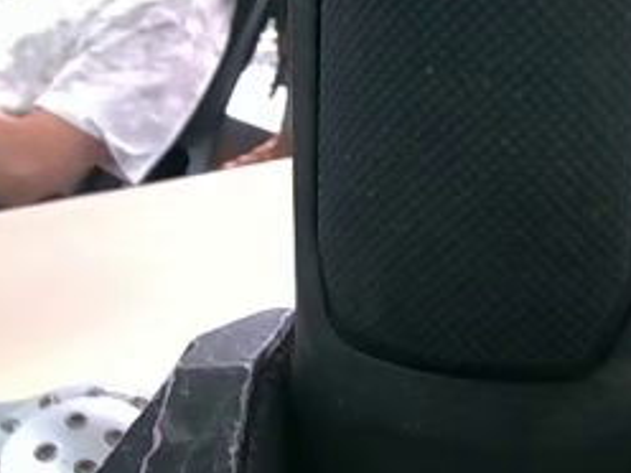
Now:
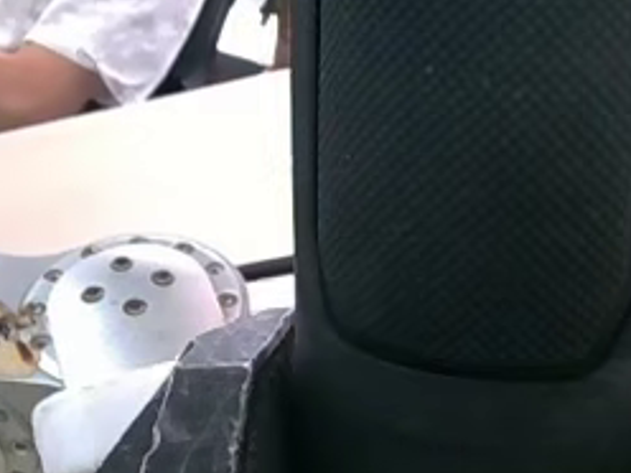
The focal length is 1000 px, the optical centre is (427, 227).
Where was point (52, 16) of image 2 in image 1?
[62, 83]
